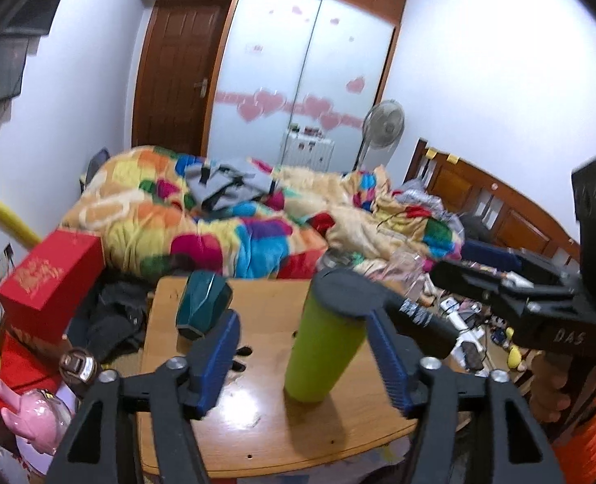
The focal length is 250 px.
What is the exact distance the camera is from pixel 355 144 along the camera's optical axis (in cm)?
236.8

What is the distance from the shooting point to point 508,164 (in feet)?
3.236

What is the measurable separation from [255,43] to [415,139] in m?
1.568

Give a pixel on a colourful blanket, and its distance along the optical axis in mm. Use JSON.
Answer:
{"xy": [230, 231], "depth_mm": 647}

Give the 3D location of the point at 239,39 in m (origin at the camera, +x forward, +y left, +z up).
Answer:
(1.572, 0.503, 1.705)

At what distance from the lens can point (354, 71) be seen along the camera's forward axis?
193.8 centimetres

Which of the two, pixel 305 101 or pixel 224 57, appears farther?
pixel 305 101

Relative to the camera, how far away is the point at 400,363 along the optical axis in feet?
0.262

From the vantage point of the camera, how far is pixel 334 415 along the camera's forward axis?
0.262 m

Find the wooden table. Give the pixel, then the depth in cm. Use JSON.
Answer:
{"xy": [263, 428], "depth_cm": 23.3}

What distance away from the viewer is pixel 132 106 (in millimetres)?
2013

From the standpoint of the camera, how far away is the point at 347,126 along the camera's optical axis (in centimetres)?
224.3

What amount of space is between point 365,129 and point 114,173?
5.521 ft

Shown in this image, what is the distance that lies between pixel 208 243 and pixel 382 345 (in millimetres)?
564

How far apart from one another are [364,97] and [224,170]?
187.9 cm

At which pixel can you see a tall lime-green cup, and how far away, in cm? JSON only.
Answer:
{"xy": [325, 350], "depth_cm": 20.3}

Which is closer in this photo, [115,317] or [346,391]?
[346,391]

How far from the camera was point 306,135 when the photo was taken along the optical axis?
1.827 metres

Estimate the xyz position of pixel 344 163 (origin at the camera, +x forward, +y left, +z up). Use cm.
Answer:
(245.0, -46.5, 79.8)

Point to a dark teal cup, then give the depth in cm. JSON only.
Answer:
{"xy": [202, 309], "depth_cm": 30.4}

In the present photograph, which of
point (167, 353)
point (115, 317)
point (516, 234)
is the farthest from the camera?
point (516, 234)

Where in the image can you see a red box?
(50, 288)
